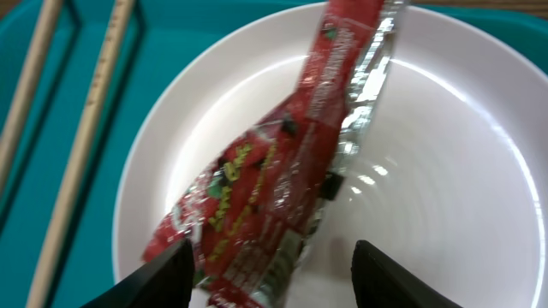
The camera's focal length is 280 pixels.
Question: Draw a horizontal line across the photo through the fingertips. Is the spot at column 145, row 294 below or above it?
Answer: Below.

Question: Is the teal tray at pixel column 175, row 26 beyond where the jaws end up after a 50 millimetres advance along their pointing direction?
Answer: Yes.

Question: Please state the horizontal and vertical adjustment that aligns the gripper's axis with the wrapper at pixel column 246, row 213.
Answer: Left by 10 millimetres; up by 3 millimetres.

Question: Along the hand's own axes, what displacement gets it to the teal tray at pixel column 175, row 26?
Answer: Left by 53 millimetres; up by 71 millimetres; forward by 94 millimetres.

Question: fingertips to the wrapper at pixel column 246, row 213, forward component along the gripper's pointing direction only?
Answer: 20 millimetres.

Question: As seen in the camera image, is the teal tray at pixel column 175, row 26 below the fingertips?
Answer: No.

